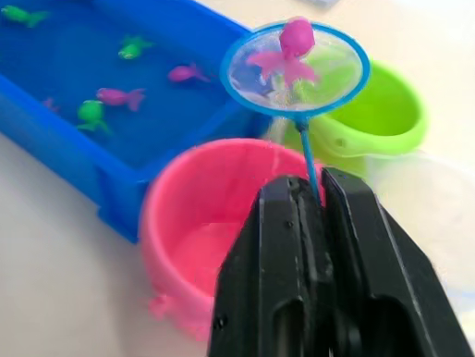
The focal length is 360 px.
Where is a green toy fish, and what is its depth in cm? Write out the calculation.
Pixel: (91, 112)
Edges: (93, 100), (93, 130)
Size in the image = 130 - 100 = 30 px
Actual size: about 2.6 cm
Distance from the camera = focal length * actual size / size in the image = 360 * 2.6 / 30 = 31.2 cm
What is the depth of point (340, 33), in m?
0.194
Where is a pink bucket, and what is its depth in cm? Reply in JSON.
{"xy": [205, 218], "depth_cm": 25.1}
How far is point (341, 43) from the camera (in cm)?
18.9
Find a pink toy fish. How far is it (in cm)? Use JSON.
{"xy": [298, 41], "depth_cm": 18.4}
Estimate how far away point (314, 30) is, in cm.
19.6
